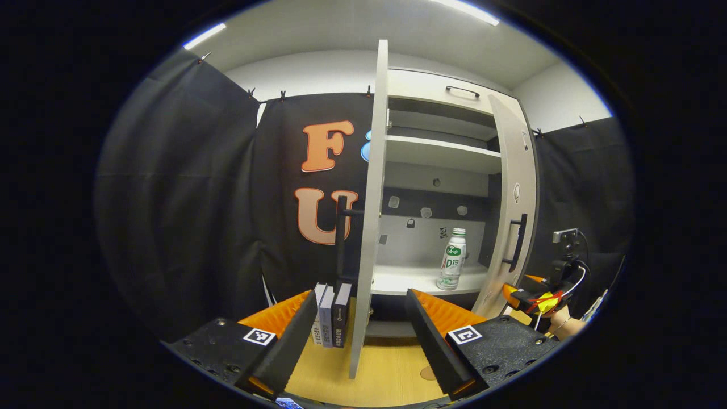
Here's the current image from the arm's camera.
Query: Can you tell how far pixel x=359, y=124 is from the camera (inches)?
Result: 35.1
Query: Could you work out the distance between pixel x=304, y=279 and pixel x=295, y=193 (inches)?
Result: 21.6
Query: I want to know how far pixel x=295, y=193 is from the camera. Measure in inches.
Result: 35.3
Query: Which of pixel x=244, y=284 and pixel x=331, y=72 is at the greater distance from the camera?
Result: pixel x=331, y=72
Query: What's the 3D distance pixel x=425, y=232 to pixel x=244, y=284 (inches)?
Result: 37.1
Query: Could you estimate how far pixel x=425, y=232 is from the camera (inches)?
Result: 27.5
Query: Where along the depth axis is pixel x=304, y=279, counting from the camera (inches)?
Result: 36.1
